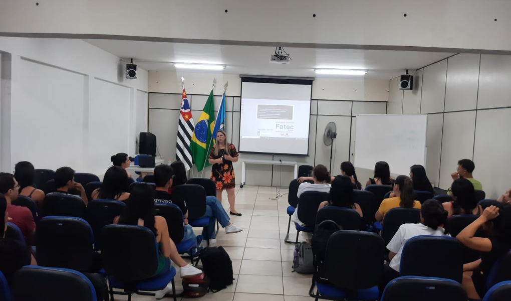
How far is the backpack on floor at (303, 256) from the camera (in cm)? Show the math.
Opposite edges: (304, 241), (304, 274)
True size ~ 37.0 cm
Size in pixels = 274 - 241 = 33 px
Focal length ~ 360 px
Distance = focal length * true size / size in pixels = 360 * 37.0 / 33 = 403.6 cm
